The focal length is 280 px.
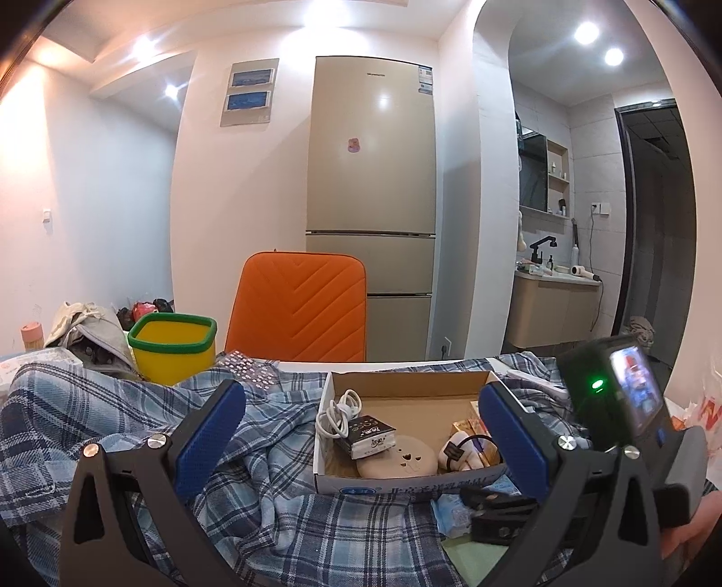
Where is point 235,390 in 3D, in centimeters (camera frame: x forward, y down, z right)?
(9.8, 3.5, -4.9)

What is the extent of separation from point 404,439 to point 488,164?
1.285 metres

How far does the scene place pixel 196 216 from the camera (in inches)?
55.21

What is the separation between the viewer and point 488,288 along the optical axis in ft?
4.094

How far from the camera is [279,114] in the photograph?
1.309m

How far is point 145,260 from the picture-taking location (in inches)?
95.82

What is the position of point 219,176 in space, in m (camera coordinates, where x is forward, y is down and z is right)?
(1.362, -0.737, -0.829)

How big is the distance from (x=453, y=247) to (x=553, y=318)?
0.738m

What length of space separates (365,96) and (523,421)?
47.74 inches

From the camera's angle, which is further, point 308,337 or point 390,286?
point 390,286

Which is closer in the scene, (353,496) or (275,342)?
(353,496)

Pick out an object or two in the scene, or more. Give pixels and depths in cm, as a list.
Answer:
- fridge [369,194]: 101.6 cm
- box [406,379]: 37.4 cm

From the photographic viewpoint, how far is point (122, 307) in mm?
2163

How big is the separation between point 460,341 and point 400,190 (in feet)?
2.672

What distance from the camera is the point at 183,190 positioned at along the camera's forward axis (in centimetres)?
134.7

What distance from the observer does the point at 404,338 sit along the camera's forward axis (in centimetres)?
117.8

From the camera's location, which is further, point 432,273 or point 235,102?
point 235,102

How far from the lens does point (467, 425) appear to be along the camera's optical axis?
0.947 feet
